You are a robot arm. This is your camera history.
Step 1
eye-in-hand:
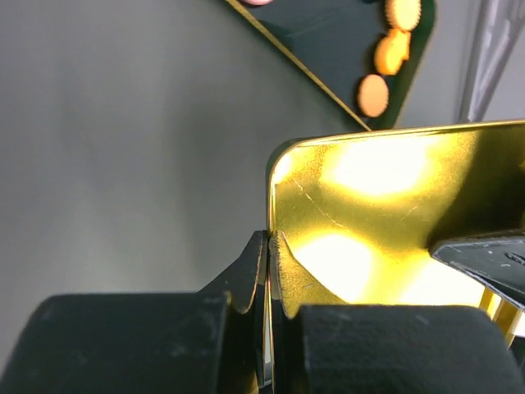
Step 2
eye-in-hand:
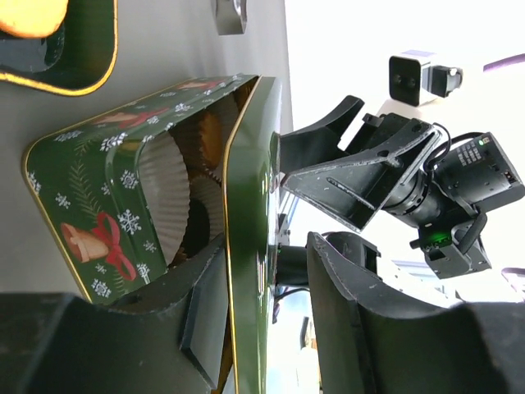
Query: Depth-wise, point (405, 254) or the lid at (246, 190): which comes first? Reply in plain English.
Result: The lid at (246, 190) is in front.
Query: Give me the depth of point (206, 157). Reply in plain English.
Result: It's 0.244 m away.
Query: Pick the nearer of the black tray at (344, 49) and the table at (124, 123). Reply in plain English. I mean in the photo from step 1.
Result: The nearer one is the table.
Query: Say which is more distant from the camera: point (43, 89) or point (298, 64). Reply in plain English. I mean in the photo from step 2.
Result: Point (298, 64) is the farther one.
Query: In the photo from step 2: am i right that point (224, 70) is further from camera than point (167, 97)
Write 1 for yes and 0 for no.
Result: 1
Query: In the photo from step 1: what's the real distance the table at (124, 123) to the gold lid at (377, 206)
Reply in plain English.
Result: My estimate is 0.173 m.
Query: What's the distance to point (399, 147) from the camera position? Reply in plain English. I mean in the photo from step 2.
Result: Close to 0.234 m.
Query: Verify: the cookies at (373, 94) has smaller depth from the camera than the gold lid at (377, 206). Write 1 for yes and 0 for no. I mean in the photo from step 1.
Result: 0
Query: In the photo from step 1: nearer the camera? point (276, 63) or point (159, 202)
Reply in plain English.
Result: Point (159, 202) is the nearer one.
